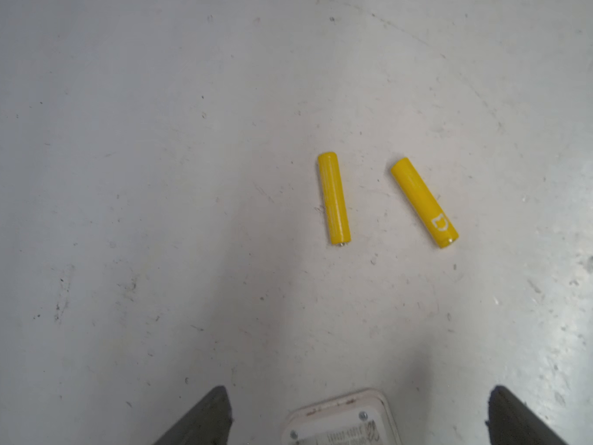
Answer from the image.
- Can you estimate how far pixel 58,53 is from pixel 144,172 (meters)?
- 0.117 meters.
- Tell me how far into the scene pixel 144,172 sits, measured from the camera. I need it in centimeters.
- 20.7 centimeters.
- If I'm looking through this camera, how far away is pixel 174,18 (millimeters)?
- 205 millimeters.
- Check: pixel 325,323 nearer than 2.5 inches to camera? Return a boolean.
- False
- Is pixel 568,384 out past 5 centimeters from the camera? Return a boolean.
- True
